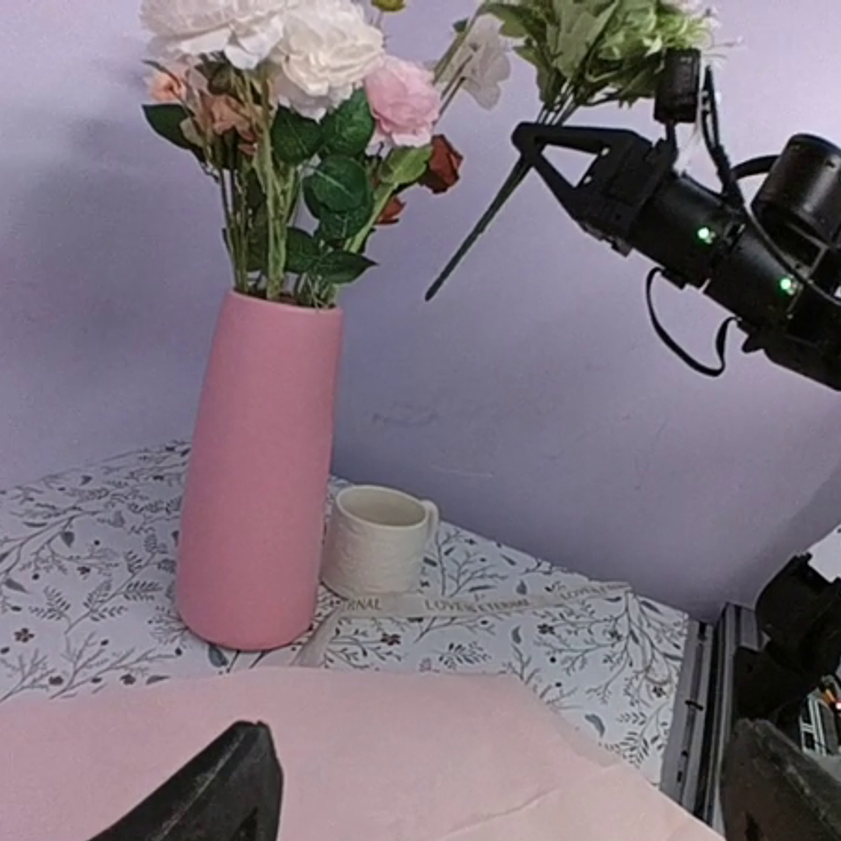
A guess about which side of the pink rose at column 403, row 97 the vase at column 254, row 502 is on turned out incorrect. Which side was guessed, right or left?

right

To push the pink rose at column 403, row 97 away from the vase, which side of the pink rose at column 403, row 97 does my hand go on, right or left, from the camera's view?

left

